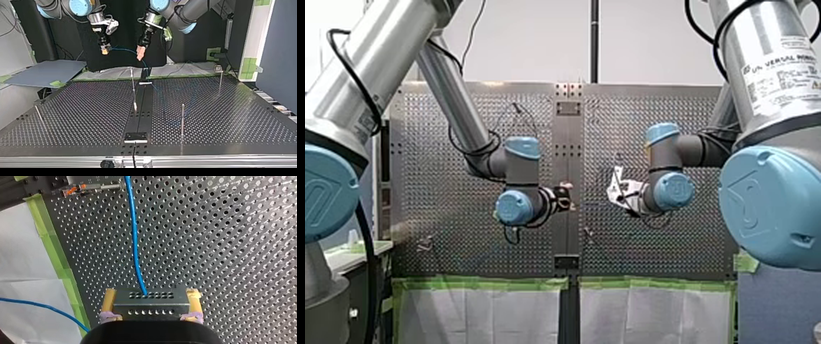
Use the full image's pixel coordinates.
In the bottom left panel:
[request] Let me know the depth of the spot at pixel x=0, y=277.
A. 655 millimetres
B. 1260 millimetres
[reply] A. 655 millimetres
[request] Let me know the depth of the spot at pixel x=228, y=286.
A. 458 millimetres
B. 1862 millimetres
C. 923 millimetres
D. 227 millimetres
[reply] A. 458 millimetres
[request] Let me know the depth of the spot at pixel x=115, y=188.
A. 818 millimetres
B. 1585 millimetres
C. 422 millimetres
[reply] C. 422 millimetres
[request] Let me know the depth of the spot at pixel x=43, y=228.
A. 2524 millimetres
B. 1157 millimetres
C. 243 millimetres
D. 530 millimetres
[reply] D. 530 millimetres
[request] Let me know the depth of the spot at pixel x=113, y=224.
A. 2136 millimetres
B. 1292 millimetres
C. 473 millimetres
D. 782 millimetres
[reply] C. 473 millimetres
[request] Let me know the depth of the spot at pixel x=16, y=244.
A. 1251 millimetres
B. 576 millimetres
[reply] B. 576 millimetres
